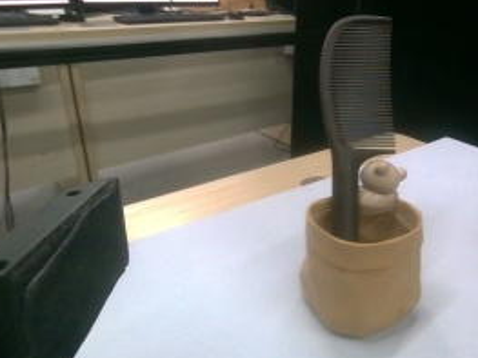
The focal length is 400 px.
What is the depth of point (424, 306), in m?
0.293
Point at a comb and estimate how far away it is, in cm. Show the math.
Location: (355, 88)
Endpoints: (325, 129), (392, 126)
Size in pixels = sqrt((392 - 325)**2 + (129 - 126)**2) = 67 px
Actual size ~ 4.8 cm
Depth = focal length * actual size / size in pixels = 400 * 4.8 / 67 = 28.7 cm
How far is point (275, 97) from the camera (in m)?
1.804
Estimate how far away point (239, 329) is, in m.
0.269
